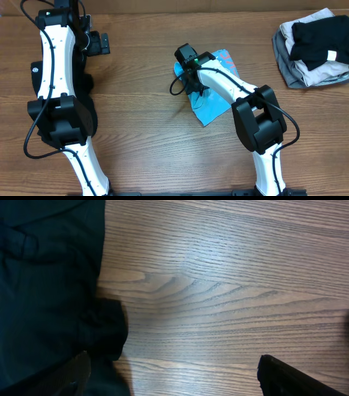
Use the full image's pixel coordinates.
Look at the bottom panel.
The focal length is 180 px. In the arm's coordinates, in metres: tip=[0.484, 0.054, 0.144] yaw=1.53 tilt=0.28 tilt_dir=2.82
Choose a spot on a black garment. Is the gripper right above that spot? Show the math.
Black garment: at (44, 282)
Going straight down, the gripper lands at: (165, 303)
Offset right in the image ≈ -0.137 m
Offset up in the image ≈ 0.032 m
Image right, in the arm's axes = (cos(yaw), sin(yaw)) = (cos(1.53), sin(1.53)) = (0.041, 0.999)
Image up, in the arm's axes = (-sin(yaw), cos(yaw)) = (-0.999, 0.041)
Move = offset right · image right + offset up · image up = -0.137 · (0.041, 0.999) + 0.032 · (-0.999, 0.041) = (-0.038, -0.136) m
Goal = tip + move = (0.484, 0.054) + (-0.038, -0.136) = (0.446, -0.082) m
Length of the move = √((-0.038)² + (-0.136)²) = 0.141 m
Lined up (within 0.02 m)? 0.141 ≥ 0.02, so no
